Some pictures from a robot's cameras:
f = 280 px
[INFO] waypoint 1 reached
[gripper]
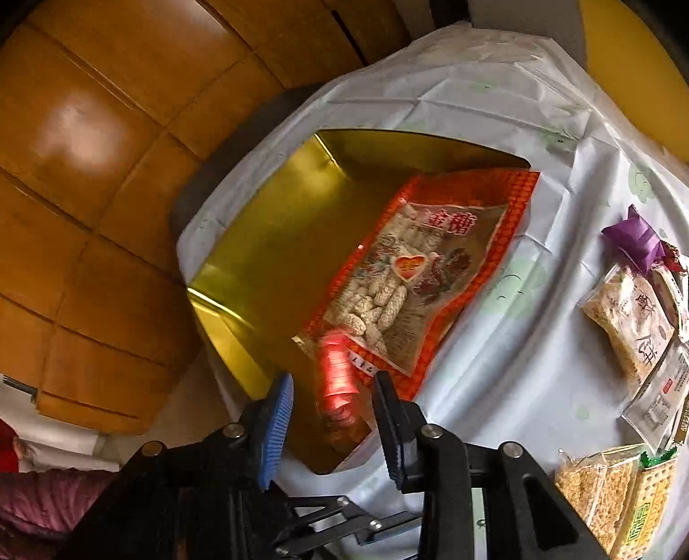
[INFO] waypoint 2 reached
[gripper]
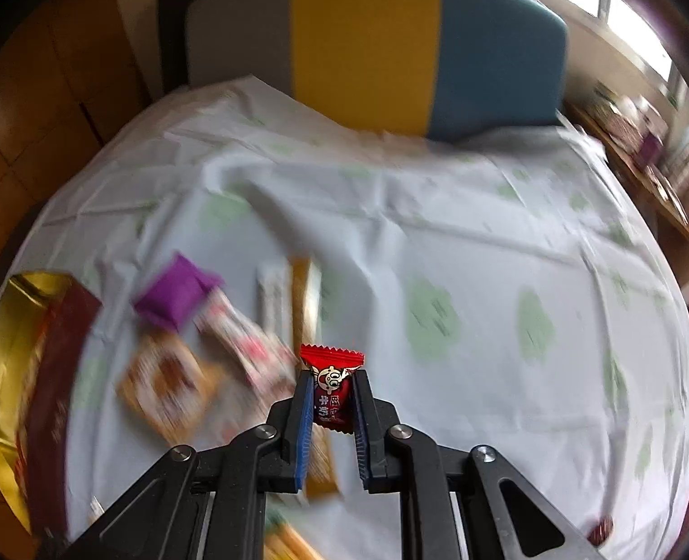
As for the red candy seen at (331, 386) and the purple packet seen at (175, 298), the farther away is the purple packet.
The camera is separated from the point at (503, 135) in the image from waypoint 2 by 22.1 inches.
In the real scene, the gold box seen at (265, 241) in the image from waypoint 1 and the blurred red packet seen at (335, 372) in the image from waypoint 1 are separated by 8.7 inches, point to point.
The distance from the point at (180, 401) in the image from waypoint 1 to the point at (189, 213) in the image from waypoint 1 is 36.7 inches.
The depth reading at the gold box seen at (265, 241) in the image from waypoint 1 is 13.4 inches.
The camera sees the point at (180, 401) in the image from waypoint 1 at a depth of 41.3 inches.
